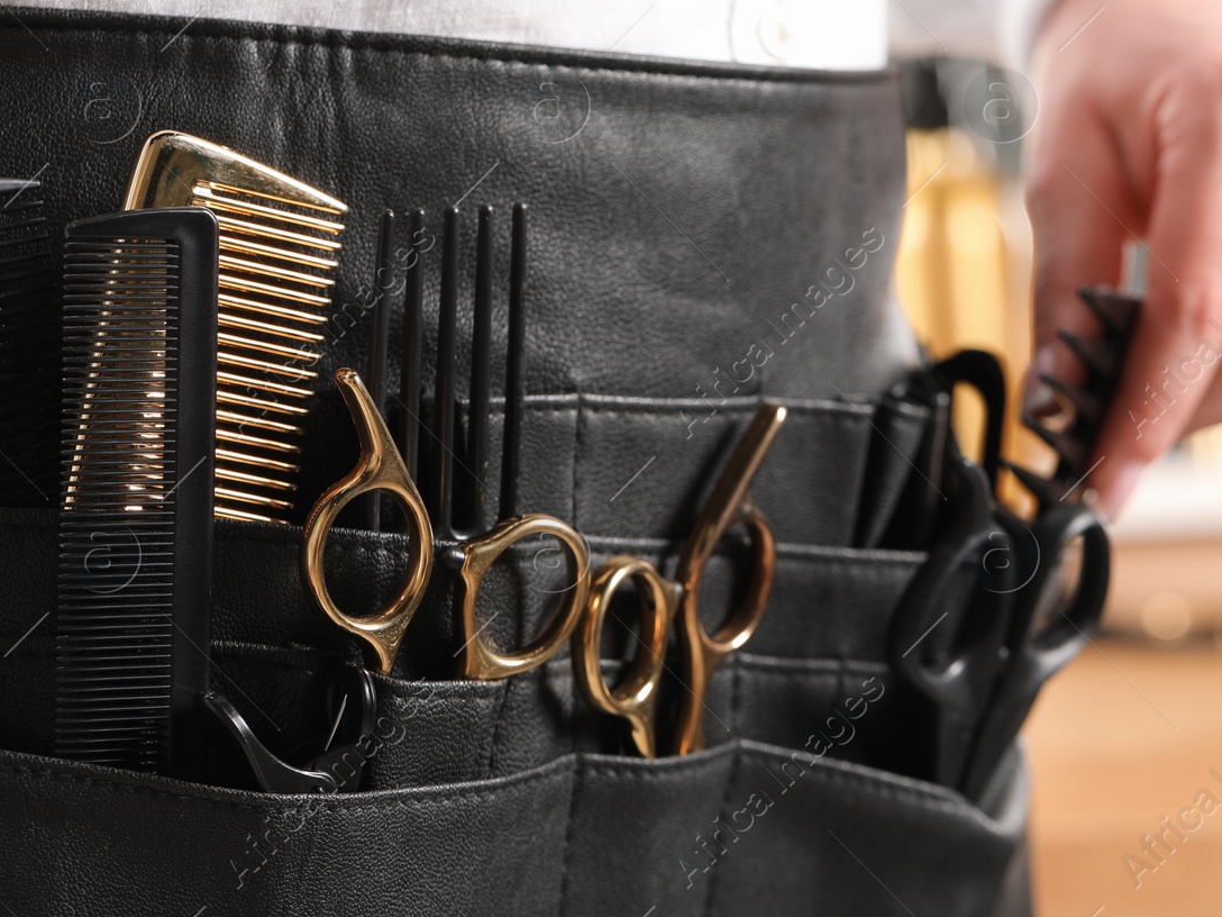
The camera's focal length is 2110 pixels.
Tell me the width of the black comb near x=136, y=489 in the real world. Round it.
3 centimeters

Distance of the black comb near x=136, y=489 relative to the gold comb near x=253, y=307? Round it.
5 centimeters

